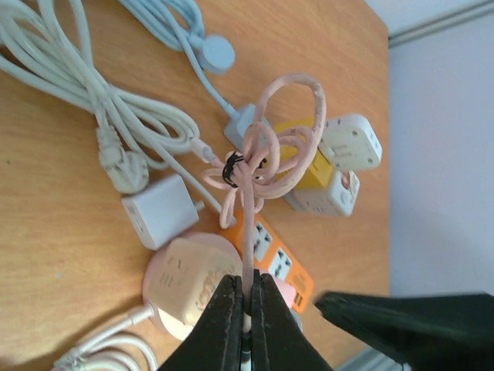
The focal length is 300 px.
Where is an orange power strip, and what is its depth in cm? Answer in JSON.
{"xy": [273, 258], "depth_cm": 35.4}
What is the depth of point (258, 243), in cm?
33.8
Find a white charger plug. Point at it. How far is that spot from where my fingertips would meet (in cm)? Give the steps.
Where the fingertips would meet: at (246, 290), depth ≈ 9.5 cm
White charger plug: at (162, 212), depth ≈ 26.1 cm
Forward = object depth - fingertip depth = 26.1 - 9.5 = 16.6 cm
Right of the fingertips ≈ -7.1 cm
Down from the fingertips ≈ -0.9 cm
Distance = √(forward² + right² + down²) = √(16.6² + (-7.1)² + (-0.9)²) = 18.1 cm
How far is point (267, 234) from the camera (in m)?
0.349
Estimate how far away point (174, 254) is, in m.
0.241
